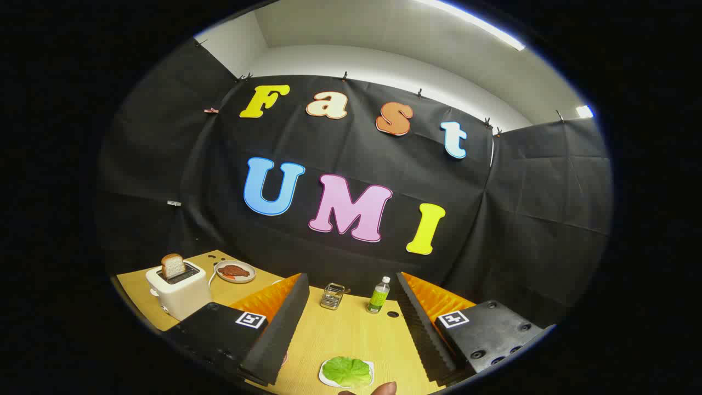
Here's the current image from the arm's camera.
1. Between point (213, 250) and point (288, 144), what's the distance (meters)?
Estimated: 0.866 m.
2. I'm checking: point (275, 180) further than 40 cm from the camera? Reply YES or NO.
YES.
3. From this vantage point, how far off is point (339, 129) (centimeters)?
I'd say 84.5 cm.
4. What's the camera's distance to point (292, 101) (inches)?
Close to 33.4 in.
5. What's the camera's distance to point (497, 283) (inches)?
24.9 in, roughly.
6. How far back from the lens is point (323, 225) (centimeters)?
Point (323, 225) sits about 82.4 cm away.
